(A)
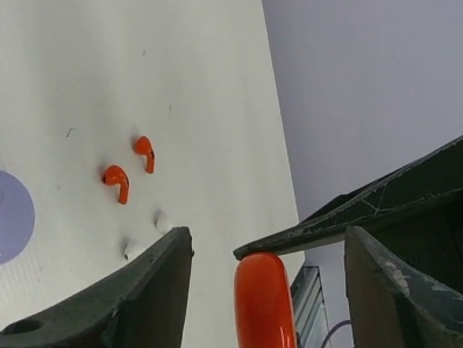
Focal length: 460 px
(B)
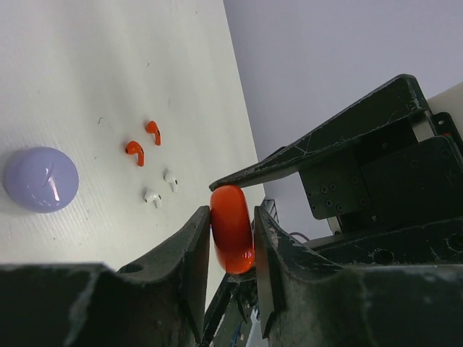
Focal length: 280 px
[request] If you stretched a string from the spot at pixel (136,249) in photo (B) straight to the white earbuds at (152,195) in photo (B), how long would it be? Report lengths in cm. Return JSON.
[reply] {"estimate_cm": 6}
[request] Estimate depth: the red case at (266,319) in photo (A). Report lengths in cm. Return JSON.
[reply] {"estimate_cm": 15}
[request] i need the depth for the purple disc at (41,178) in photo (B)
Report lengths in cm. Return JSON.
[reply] {"estimate_cm": 20}
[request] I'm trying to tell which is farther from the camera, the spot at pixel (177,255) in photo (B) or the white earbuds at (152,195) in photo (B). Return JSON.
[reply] {"estimate": "white earbuds at (152,195) in photo (B)"}
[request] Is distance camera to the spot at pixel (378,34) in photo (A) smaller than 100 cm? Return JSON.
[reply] {"estimate": true}
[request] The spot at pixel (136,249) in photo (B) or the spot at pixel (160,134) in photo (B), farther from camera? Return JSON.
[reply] {"estimate": "spot at pixel (160,134) in photo (B)"}
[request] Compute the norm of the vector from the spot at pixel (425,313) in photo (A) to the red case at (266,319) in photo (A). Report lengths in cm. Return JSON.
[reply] {"estimate_cm": 9}
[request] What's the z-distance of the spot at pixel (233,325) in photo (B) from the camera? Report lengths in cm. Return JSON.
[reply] {"estimate_cm": 50}
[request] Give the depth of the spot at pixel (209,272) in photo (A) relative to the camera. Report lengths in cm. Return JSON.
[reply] {"estimate_cm": 47}
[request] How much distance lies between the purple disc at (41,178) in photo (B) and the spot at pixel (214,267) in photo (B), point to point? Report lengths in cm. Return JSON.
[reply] {"estimate_cm": 33}
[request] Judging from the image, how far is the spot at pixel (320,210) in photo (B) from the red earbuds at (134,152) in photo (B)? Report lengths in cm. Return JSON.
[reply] {"estimate_cm": 21}
